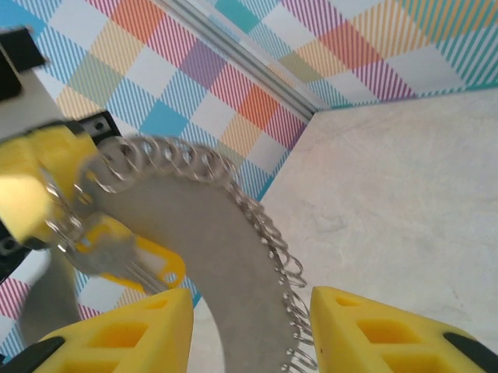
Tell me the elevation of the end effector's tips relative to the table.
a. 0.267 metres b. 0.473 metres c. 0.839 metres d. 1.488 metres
a
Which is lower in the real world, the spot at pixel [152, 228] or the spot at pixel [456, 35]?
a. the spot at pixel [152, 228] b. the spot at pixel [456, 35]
b
